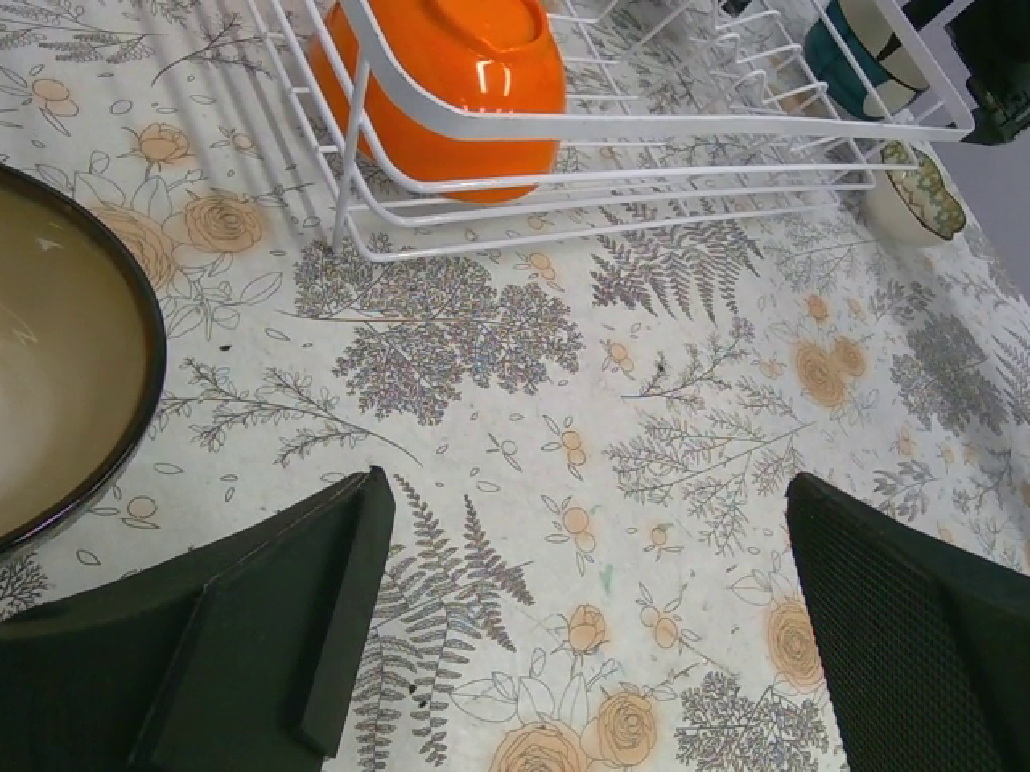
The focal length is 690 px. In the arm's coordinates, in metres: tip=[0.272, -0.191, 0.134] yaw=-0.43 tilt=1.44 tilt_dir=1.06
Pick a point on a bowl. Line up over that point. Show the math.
Bowl: at (34, 306)
Where the gripper would land: (403, 605)
Error right in the image ≈ -0.125 m
Error up in the image ≈ 0.059 m
Image right, in the arm's axes = (cos(yaw), sin(yaw)) = (cos(-0.43), sin(-0.43)) = (0.909, -0.417)
Image up, in the arm's axes = (-sin(yaw), cos(yaw)) = (0.417, 0.909)
Move = error right × image right + error up × image up = -0.125 × (0.909, -0.417) + 0.059 × (0.417, 0.909) = (-0.089, 0.106) m
New position = tip + move = (0.272, -0.191) + (-0.089, 0.106) = (0.183, -0.085) m
Distance to move = √((-0.089)² + 0.106²) = 0.138 m
Lined up before moving (within 0.02 m)? 0.138 ≥ 0.02, so no
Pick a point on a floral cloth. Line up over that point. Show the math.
Floral cloth: at (593, 386)
Where the gripper would land: (403, 605)
Error right in the image ≈ 0.075 m
Error up in the image ≈ 0.112 m
Image right, in the arm's axes = (cos(yaw), sin(yaw)) = (cos(-0.43), sin(-0.43)) = (0.909, -0.417)
Image up, in the arm's axes = (-sin(yaw), cos(yaw)) = (0.417, 0.909)
Move = error right × image right + error up × image up = 0.075 × (0.909, -0.417) + 0.112 × (0.417, 0.909) = (0.115, 0.071) m
New position = tip + move = (0.272, -0.191) + (0.115, 0.071) = (0.387, -0.120) m
Distance to move = √(0.115² + 0.071²) = 0.135 m
Lined up before moving (within 0.02 m)? 0.135 ≥ 0.02, so no
